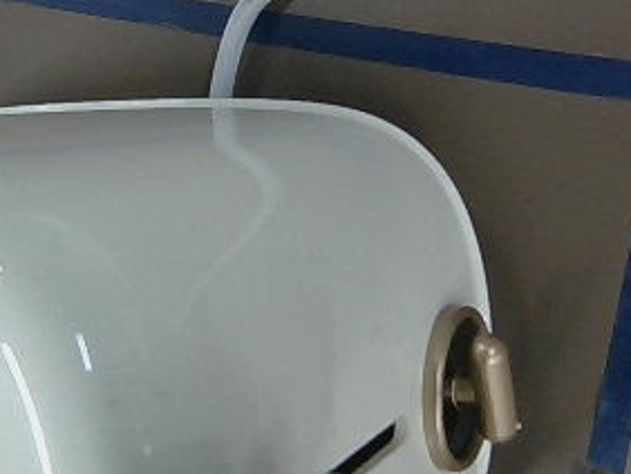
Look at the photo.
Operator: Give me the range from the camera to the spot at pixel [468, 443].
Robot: 249 mm.
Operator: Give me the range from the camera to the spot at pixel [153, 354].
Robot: 167 mm.
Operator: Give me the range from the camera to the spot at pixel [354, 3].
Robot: 294 mm.
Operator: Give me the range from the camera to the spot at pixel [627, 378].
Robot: 278 mm.
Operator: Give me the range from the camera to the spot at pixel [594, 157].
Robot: 271 mm.
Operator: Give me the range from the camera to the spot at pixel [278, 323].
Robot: 193 mm.
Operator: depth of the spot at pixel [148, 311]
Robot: 170 mm.
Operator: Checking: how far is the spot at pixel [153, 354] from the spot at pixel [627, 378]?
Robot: 156 mm.
